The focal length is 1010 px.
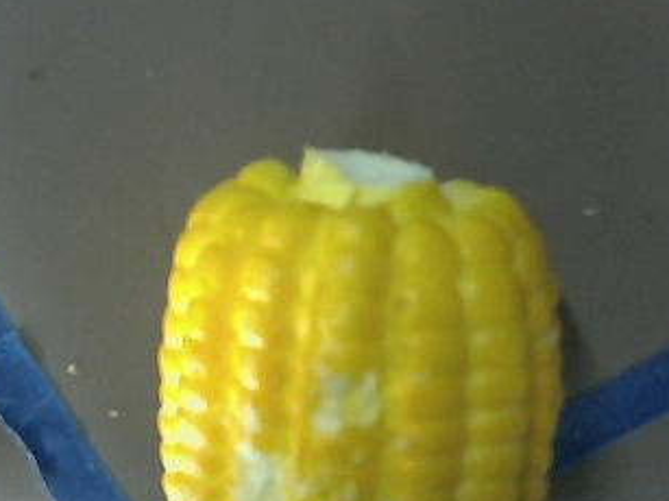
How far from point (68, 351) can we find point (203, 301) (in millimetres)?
49

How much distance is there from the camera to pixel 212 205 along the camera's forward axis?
0.411ft

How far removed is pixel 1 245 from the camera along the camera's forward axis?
152 millimetres

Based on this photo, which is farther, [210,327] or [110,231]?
[110,231]

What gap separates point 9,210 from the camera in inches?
5.95

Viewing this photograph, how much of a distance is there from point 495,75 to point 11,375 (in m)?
0.088

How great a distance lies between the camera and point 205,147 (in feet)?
0.497

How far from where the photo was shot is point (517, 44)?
0.152 metres

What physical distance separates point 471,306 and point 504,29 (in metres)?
0.055

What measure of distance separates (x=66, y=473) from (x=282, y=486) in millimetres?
60

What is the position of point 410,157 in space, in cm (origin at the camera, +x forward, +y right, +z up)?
(15.5, 1.2, 1.4)

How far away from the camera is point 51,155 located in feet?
0.491

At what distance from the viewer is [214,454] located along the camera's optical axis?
0.119 meters

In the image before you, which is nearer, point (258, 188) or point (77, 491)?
point (258, 188)

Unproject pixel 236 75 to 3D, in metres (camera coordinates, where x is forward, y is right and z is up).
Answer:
(0.149, -0.015, 0.026)

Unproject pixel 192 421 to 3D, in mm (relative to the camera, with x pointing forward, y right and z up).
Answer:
(120, -17, -20)

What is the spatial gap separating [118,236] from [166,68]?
0.088 feet

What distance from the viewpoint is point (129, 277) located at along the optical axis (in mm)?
155

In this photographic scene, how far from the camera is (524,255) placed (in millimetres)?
121

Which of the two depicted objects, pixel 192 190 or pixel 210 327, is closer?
pixel 210 327

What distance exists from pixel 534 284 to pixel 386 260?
0.79 inches
